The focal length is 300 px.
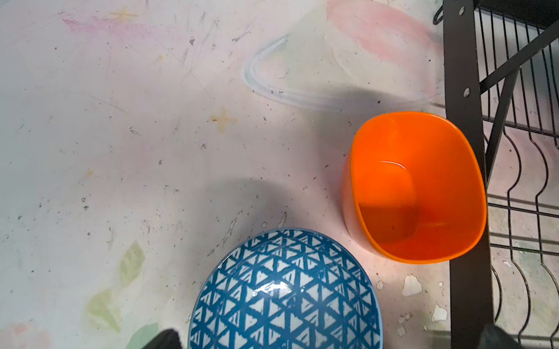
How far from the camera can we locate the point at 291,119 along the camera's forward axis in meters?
0.30

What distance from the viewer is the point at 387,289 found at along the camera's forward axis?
0.900 feet

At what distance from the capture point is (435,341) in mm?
265

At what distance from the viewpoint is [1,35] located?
301 millimetres

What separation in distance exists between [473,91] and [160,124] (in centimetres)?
29.0

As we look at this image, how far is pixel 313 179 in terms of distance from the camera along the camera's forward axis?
293 mm

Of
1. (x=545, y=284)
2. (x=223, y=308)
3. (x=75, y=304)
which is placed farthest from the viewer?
(x=545, y=284)

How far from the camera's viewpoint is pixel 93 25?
311 millimetres

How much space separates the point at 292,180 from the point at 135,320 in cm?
15.7

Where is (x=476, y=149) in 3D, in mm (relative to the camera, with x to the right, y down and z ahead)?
(175, -20, 245)

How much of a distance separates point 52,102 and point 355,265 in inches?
11.04

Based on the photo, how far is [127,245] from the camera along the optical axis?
0.27 meters

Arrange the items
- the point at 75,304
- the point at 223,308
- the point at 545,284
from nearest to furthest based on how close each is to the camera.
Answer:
the point at 223,308 < the point at 75,304 < the point at 545,284

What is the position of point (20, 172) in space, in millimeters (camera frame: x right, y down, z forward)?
(-198, -3, 274)

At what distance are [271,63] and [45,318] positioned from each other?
265 mm

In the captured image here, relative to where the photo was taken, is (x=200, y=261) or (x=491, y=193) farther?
(x=491, y=193)

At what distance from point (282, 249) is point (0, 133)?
24.2cm

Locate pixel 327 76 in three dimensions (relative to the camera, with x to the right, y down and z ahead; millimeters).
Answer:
(53, -99, 321)

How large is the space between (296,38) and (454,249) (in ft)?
0.82

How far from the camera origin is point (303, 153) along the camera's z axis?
298 millimetres

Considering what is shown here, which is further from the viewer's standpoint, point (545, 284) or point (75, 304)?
point (545, 284)

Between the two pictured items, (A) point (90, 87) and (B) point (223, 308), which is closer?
(B) point (223, 308)

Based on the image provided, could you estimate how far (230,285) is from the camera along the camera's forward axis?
8.78 inches
